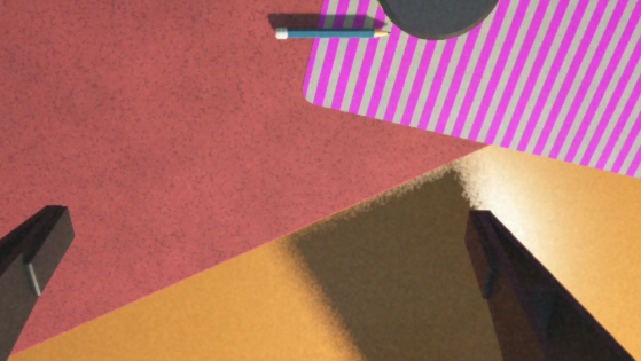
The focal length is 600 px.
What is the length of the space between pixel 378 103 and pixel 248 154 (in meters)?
0.11

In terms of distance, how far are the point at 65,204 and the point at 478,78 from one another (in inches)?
13.84

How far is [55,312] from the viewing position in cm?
55.1

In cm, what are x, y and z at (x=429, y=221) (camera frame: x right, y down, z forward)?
(25.5, 9.7, 139.7)

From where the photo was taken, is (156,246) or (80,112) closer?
(80,112)

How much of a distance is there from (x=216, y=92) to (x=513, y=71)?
0.23m

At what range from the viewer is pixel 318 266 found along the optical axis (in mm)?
1444

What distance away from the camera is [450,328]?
1.54m

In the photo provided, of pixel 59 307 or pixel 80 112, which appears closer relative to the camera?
pixel 80 112

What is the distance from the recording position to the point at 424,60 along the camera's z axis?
1.493 feet

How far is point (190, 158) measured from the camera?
48.7cm

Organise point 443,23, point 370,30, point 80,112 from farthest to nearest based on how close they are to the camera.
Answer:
point 80,112, point 370,30, point 443,23

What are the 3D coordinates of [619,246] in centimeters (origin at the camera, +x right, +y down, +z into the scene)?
(72.8, 16.2, 144.5)

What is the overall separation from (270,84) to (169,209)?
14.0 centimetres

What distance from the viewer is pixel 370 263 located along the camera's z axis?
144.4cm

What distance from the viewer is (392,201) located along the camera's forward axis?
4.492ft

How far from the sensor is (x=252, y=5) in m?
0.43

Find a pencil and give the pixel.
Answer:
[329,32]
